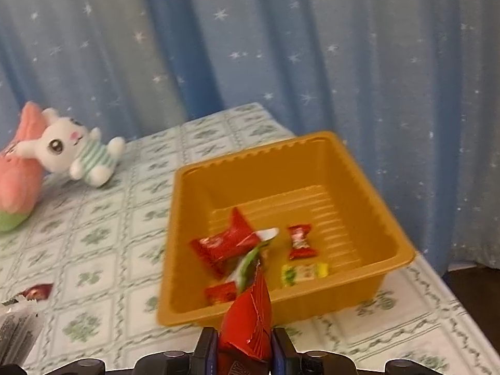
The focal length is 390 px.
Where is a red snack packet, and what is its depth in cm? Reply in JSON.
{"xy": [239, 239], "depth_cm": 39.9}
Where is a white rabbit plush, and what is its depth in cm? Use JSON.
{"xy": [66, 146], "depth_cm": 62.6}
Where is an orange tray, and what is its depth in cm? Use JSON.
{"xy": [297, 181], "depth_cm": 50.6}
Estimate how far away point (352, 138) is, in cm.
92.6
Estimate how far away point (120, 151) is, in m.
0.700
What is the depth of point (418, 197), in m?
0.961
